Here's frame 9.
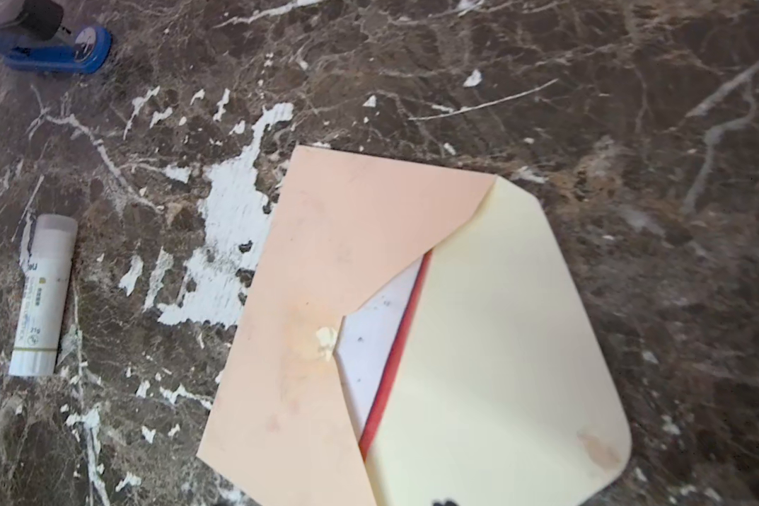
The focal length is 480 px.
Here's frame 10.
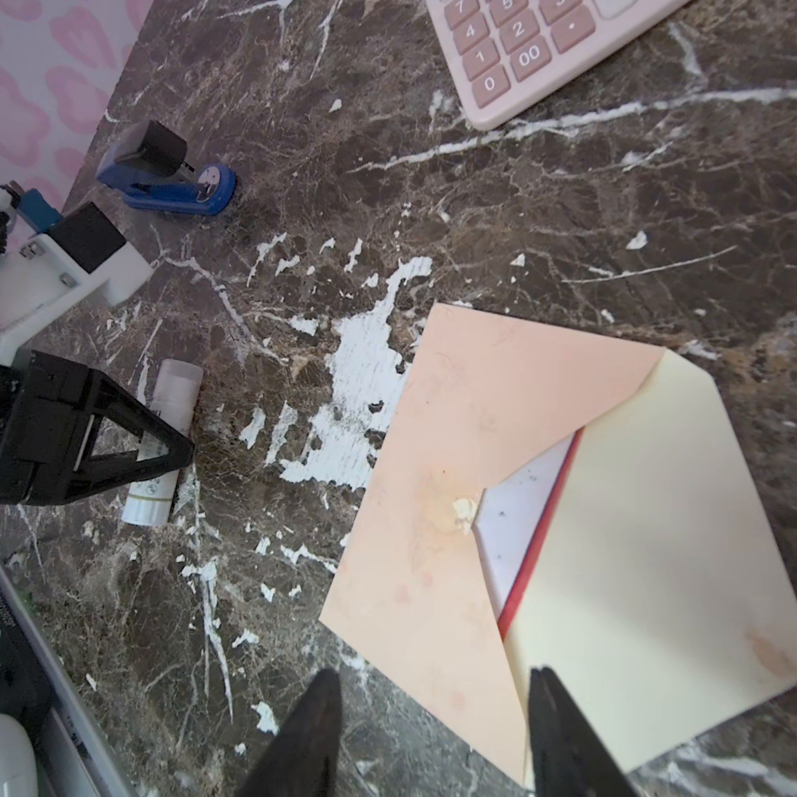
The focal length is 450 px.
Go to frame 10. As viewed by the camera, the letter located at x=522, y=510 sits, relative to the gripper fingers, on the right.
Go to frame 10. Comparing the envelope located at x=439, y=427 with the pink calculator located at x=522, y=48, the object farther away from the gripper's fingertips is the pink calculator.
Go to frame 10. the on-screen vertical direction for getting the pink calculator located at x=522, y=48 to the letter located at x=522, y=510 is down
